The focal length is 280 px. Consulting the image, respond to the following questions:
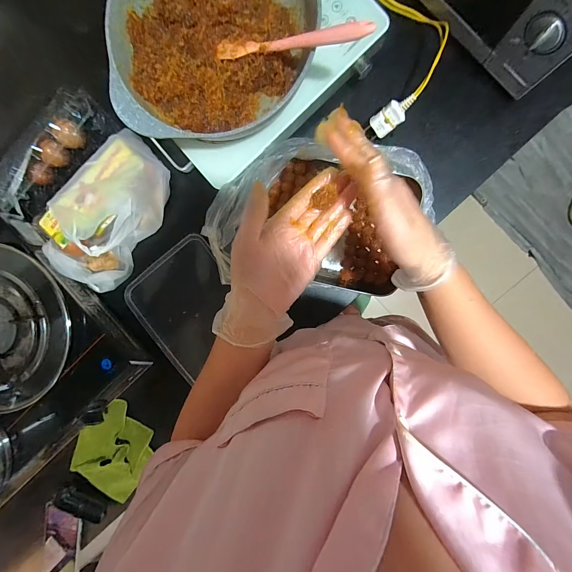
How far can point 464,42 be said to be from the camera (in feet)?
1.461

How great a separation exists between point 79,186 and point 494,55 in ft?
2.221

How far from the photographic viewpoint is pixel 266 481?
0.174m

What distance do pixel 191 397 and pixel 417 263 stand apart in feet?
0.936

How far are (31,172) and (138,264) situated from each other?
21.3cm

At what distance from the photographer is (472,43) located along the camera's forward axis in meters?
0.436

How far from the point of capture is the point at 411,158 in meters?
0.430

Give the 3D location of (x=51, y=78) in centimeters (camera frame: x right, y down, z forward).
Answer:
(-43.2, -38.3, 52.5)

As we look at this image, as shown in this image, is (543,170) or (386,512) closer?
(386,512)

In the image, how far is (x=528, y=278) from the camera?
1.226 m

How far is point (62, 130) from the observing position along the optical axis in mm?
475

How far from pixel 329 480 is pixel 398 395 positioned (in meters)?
0.076

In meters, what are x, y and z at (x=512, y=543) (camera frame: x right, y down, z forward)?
(0.113, 0.129, 0.142)

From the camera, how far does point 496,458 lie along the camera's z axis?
6.69 inches

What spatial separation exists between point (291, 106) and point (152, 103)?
0.679 feet

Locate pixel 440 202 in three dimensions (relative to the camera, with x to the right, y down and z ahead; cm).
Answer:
(25.3, -13.7, 46.7)

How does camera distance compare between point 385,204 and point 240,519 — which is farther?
point 385,204

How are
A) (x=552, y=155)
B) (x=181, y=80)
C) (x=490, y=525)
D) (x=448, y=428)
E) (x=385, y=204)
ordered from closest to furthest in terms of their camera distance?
(x=490, y=525) → (x=448, y=428) → (x=385, y=204) → (x=181, y=80) → (x=552, y=155)

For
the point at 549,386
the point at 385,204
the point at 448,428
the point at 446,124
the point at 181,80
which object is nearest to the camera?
the point at 448,428

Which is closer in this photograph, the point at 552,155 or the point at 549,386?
the point at 549,386

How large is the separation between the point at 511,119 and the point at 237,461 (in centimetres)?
62.1

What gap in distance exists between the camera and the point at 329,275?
0.501 meters

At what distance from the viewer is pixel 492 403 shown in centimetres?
19.3
